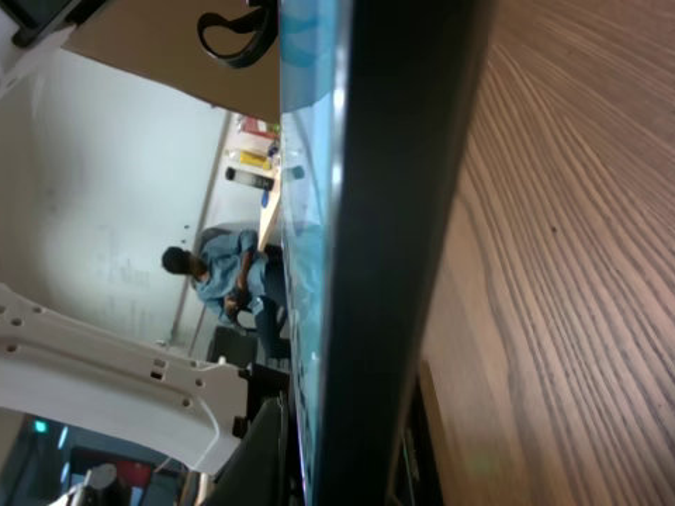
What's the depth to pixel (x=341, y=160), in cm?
3.3 centimetres from the camera.

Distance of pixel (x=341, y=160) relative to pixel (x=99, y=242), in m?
They're about 2.850 metres apart.

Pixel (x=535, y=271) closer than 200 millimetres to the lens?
no

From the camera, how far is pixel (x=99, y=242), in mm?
It's about 2528 millimetres away.

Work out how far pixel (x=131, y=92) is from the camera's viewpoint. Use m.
Roughly 2.032 metres.

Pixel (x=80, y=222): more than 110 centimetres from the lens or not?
yes

